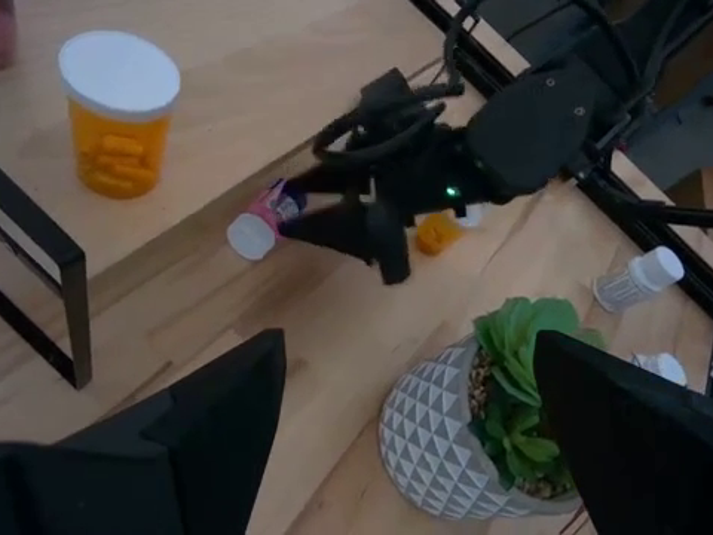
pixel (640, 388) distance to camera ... 0.074 m
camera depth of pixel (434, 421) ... 0.323 m
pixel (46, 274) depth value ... 0.204 m
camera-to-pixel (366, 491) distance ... 0.377 m
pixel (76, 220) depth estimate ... 0.232 m
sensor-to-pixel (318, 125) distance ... 0.333 m
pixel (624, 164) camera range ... 0.808 m
